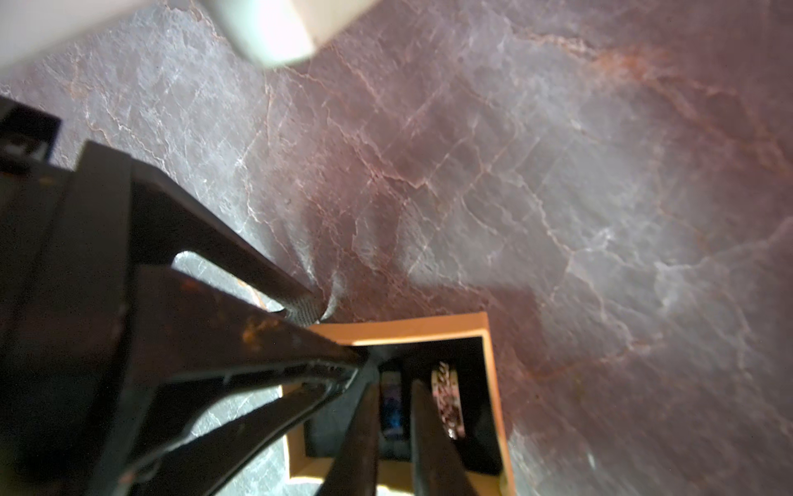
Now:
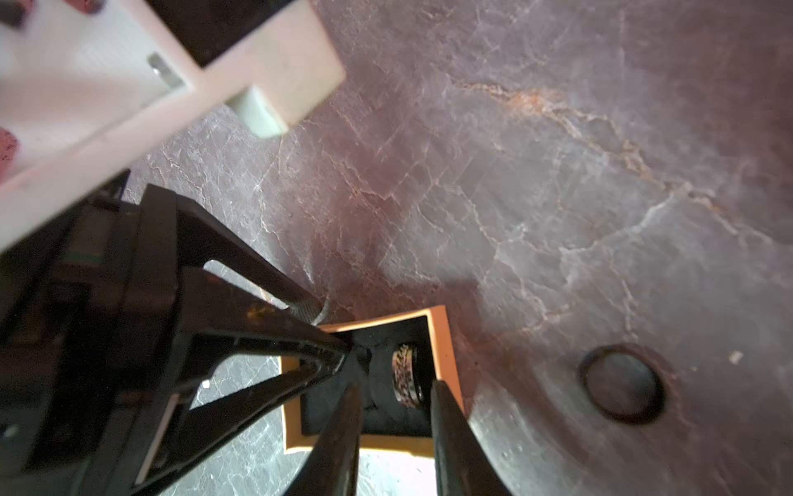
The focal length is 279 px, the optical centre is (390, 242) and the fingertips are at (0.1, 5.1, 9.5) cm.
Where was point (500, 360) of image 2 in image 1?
[569, 394]
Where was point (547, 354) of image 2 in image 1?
[631, 390]
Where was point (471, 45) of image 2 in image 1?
out of view
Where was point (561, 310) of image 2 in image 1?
[652, 340]
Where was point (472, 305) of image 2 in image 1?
[534, 327]
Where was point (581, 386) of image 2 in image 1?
[673, 430]
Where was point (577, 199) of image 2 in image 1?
[684, 202]
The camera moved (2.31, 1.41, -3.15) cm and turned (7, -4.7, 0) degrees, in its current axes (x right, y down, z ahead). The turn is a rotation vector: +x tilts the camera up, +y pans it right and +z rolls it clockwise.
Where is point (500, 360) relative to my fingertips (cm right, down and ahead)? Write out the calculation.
Match in image 1: (569, 394)
Lens distortion: small
With the camera's turn undone = (569, 394) rotated by (-7, 4.7, 0) degrees = (620, 453)
Shift in x = 620 - 500 = 120 px
Pixels from centre = 620 - 390 = 230 px
Depth = (focal length × move right - pixels from centre × move ahead) / shift = (279 × 2.31 - 230 × (-3.15)) / 120 = (644.49 - (-724.5)) / 120 = 1368.99 / 120 = 11.4 cm
Right of the camera ≈ 4.5 cm
Down from the camera ≈ 4.5 cm
Offset = (right, down, depth) - fingertips = (4.5, 4.5, 11.4) - (0.1, 5.1, 9.5) = (4.4, -0.6, 1.9) cm
Is that point where the fingertips would close? no
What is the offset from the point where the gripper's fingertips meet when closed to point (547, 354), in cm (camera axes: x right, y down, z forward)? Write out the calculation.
Match in image 1: (631, 390)
Lens distortion: small
With the camera's turn undone = (631, 390) rotated by (-7, 4.7, 0) degrees = (697, 452)
Shift in x = 697 - 547 = 150 px
Pixels from centre = 697 - 390 = 307 px
Depth = (focal length × move right - pixels from centre × move ahead) / shift = (279 × 2.31 - 307 × (-3.15)) / 150 = (644.49 - (-967.05)) / 150 = 1611.54 / 150 = 10.7 cm
Right of the camera ≈ 6.0 cm
Down from the camera ≈ 4.0 cm
Offset = (right, down, depth) - fingertips = (6.0, 4.0, 10.7) - (0.1, 5.1, 9.5) = (5.9, -1.1, 1.2) cm
Is that point where the fingertips would close? no
